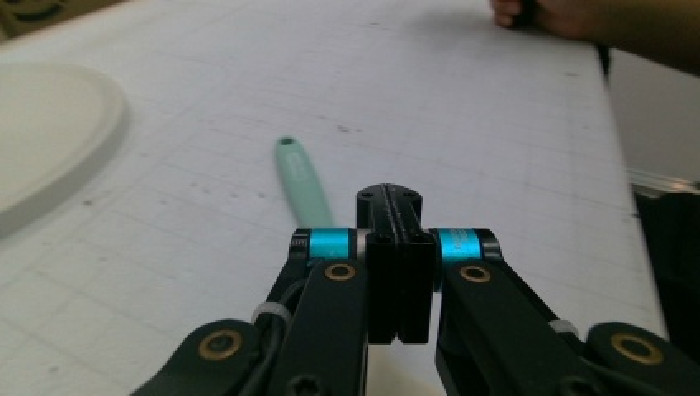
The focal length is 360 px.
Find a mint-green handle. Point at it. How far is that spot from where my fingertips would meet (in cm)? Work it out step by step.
Where the fingertips would meet: at (380, 221), depth ≈ 11.4 cm
Mint-green handle: at (304, 193), depth ≈ 18.3 cm
Forward = object depth - fingertip depth = 18.3 - 11.4 = 6.9 cm
Right of the fingertips ≈ -3.3 cm
Down from the fingertips ≈ -0.9 cm
Total distance = √(forward² + right² + down²) = √(6.9² + (-3.3)² + (-0.9)²) = 7.7 cm
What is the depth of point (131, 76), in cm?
28.8
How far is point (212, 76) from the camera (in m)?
0.29
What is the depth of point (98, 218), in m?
0.18
